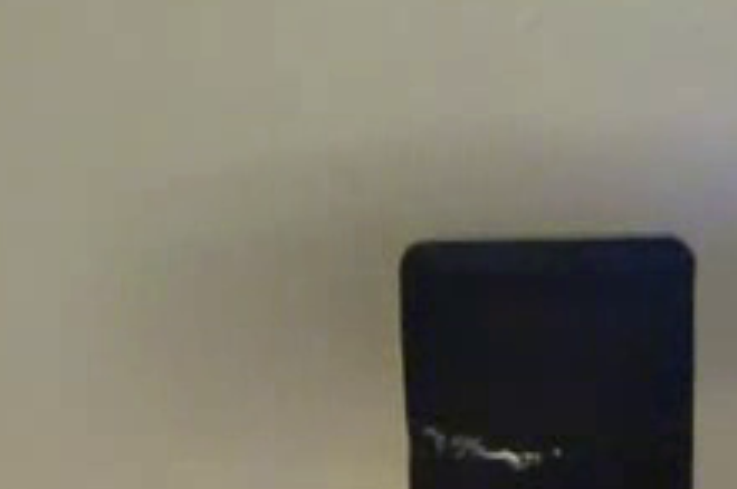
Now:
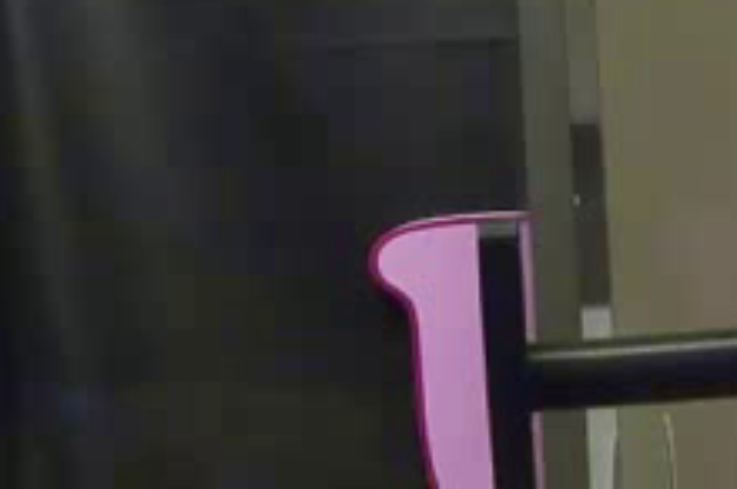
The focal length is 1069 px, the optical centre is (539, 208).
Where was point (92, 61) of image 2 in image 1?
out of view
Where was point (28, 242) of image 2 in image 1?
out of view
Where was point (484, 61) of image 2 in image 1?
out of view
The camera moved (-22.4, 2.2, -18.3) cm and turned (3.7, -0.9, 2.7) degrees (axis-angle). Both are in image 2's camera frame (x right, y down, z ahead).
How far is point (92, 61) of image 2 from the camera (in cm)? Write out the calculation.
In image 1: out of view, so can't triangulate
Estimated depth ≈ 71.7 cm
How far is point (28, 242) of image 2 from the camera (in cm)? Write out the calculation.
In image 1: out of view, so can't triangulate
Estimated depth ≈ 71.5 cm
